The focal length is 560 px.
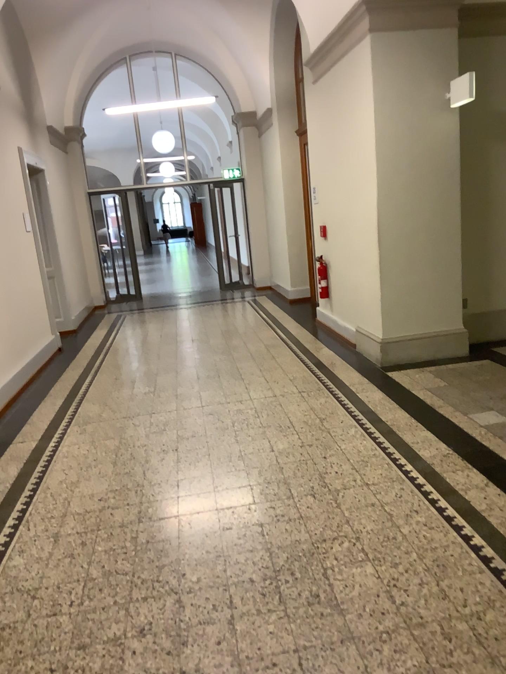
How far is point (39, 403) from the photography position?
4.88m

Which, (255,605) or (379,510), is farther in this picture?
(379,510)

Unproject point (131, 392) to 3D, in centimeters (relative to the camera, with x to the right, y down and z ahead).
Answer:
(-108, 51, 495)

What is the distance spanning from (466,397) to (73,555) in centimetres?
291

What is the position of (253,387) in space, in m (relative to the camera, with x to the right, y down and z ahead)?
(-0.01, 0.44, 4.76)

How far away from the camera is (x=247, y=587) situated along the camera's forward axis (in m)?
2.26

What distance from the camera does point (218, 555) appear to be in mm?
2484

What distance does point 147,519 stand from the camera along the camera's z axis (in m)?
2.85

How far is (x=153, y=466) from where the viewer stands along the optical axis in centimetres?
346

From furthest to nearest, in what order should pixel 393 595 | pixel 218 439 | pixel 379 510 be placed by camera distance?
pixel 218 439, pixel 379 510, pixel 393 595

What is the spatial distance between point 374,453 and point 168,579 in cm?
150

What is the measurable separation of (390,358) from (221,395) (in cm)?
153

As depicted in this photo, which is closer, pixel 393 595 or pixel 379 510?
pixel 393 595

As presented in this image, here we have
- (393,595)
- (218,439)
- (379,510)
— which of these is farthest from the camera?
(218,439)

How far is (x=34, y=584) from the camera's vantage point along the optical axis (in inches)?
94.7

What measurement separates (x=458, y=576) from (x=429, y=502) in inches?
21.6

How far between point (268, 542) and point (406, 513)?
2.21ft

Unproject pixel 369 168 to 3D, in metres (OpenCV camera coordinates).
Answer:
(0.99, -1.44, 4.82)

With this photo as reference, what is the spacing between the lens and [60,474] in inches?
136

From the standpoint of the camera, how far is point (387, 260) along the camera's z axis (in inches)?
191

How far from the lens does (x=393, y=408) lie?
4.03 meters

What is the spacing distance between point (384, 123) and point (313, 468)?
10.2 ft
